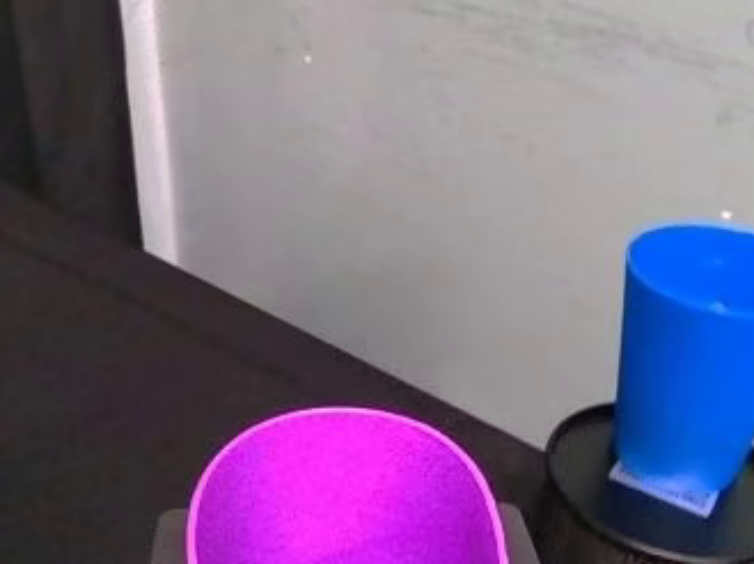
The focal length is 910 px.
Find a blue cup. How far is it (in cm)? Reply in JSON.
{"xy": [684, 322], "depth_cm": 28.2}
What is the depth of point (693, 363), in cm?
28.8
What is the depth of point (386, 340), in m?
0.938
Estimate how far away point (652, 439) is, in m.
0.314
